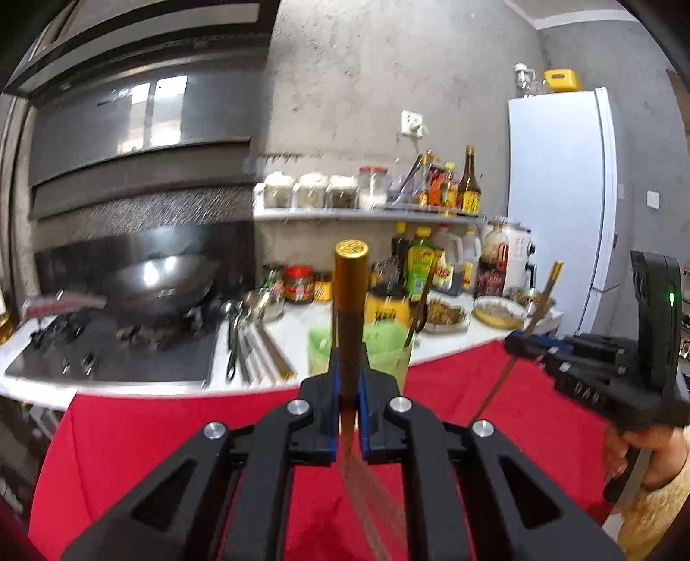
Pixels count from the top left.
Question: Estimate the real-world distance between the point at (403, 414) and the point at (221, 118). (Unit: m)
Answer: 0.787 m

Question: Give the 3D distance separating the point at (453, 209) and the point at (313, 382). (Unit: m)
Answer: 0.871 m

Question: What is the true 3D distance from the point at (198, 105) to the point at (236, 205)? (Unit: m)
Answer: 0.331 m

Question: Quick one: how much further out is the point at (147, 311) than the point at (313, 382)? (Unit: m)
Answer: 0.312 m

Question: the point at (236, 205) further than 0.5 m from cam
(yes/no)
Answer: yes

